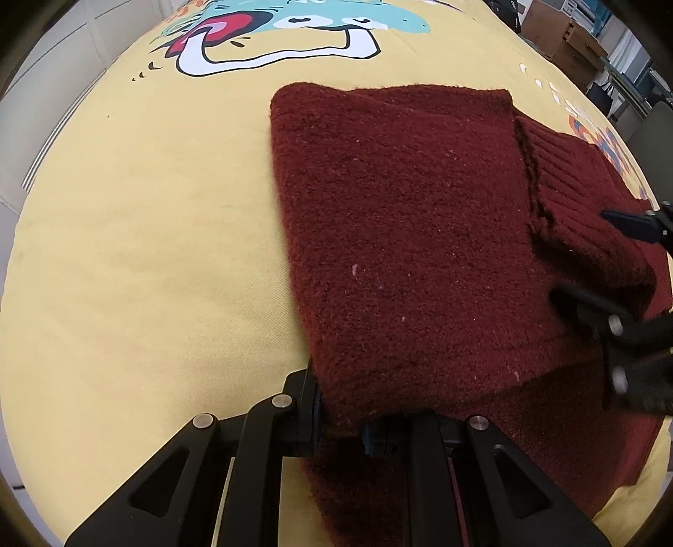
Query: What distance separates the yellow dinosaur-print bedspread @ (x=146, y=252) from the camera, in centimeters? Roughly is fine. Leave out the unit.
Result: 12
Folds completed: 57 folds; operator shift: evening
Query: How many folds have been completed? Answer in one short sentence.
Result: 57 folds have been completed.
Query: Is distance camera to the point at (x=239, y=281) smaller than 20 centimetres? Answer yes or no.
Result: Yes
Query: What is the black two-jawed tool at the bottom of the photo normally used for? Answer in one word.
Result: Gripping
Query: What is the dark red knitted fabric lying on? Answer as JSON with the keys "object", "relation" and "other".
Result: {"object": "dark red knitted fabric", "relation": "on", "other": "yellow printed cloth"}
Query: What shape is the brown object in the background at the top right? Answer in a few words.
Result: Boxy with straight edges
